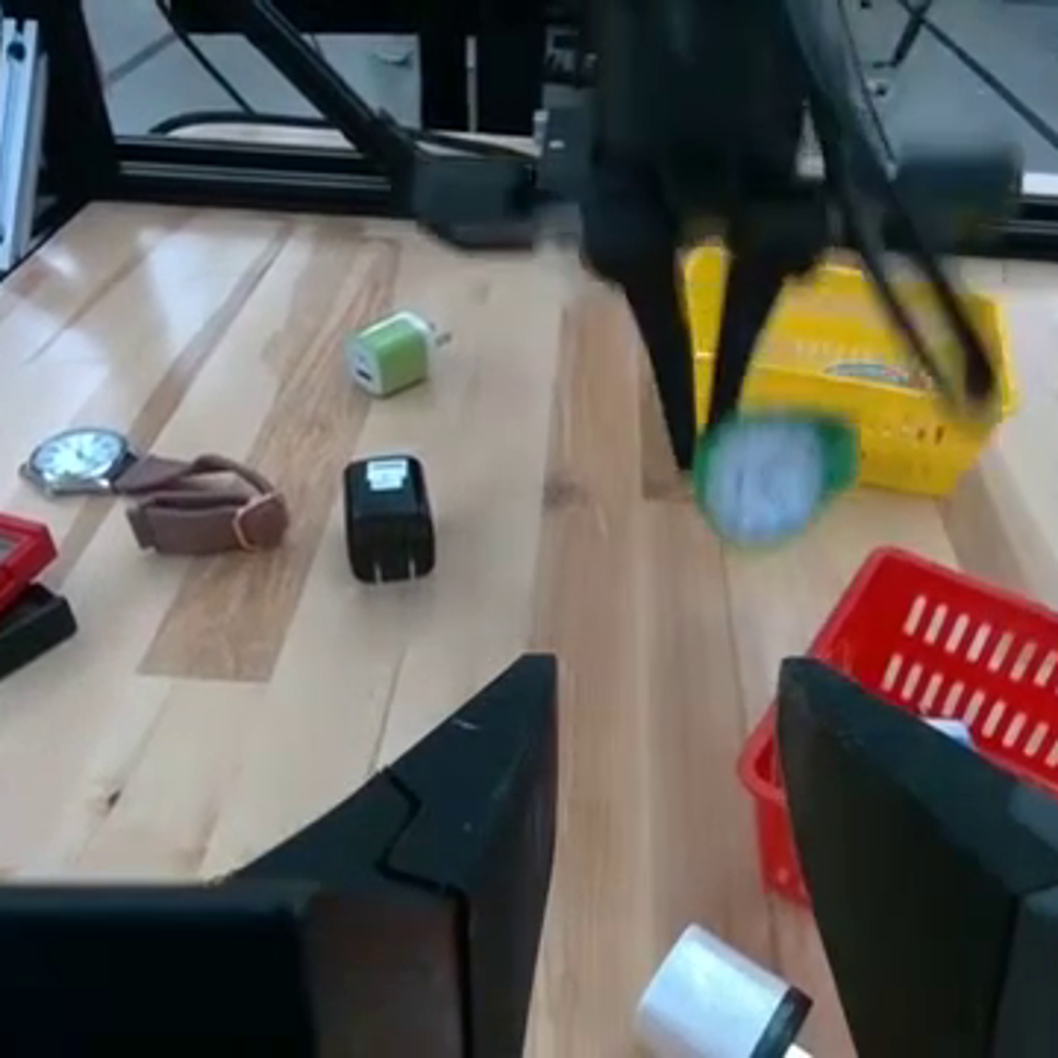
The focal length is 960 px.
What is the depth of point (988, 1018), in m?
0.06
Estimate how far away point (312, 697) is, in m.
0.32
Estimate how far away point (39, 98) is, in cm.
57.0
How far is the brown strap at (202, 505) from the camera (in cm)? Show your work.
Actual span ≈ 5.6 cm
Edges: (130, 505), (283, 505)
Span in pixels = 283 - 130 = 153 px
Depth = focal length · actual span / span in pixels = 960 · 5.6 / 153 = 35.1 cm
